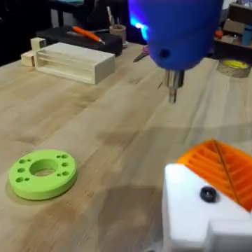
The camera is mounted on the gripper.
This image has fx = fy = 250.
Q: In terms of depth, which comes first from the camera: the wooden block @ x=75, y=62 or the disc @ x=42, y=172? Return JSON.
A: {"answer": "disc"}
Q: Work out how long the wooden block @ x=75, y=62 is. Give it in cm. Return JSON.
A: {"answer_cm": 21.3}
